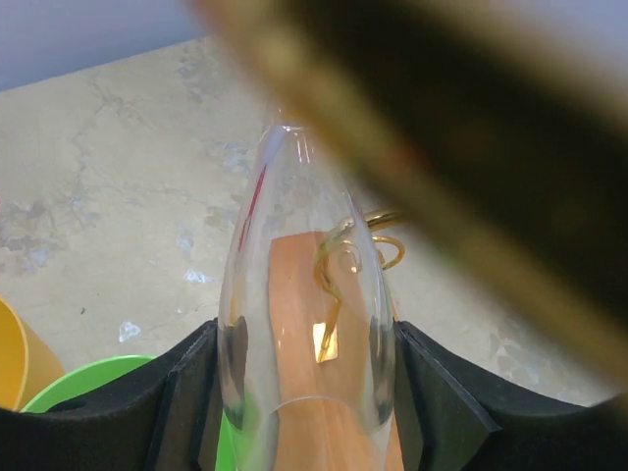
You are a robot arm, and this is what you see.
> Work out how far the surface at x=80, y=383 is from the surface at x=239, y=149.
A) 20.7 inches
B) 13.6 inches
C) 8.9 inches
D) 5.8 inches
B
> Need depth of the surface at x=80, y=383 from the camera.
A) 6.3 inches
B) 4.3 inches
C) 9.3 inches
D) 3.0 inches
A
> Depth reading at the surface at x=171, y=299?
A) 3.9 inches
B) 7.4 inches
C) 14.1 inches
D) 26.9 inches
C
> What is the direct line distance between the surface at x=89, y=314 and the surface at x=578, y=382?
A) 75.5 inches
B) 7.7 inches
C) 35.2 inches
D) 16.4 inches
D
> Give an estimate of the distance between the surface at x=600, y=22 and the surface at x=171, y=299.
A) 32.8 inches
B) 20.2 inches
B
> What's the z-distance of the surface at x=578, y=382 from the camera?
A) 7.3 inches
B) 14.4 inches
B
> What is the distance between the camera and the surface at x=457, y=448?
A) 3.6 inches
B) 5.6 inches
A
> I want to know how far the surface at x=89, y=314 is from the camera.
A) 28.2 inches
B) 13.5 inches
B
